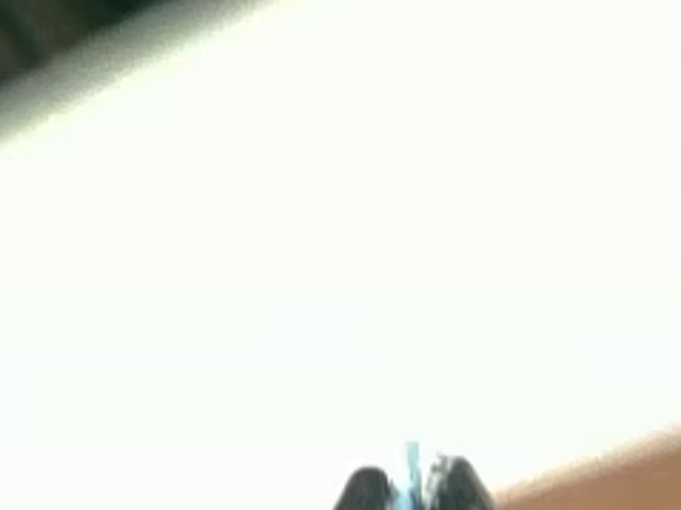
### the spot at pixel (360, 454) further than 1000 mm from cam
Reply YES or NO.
NO

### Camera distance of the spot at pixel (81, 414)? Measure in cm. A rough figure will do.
63

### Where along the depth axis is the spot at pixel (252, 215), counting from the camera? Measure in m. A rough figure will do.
0.52

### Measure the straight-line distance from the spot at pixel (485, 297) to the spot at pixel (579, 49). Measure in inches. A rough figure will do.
7

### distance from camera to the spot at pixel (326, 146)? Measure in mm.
485

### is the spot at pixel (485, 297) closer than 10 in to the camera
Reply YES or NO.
NO

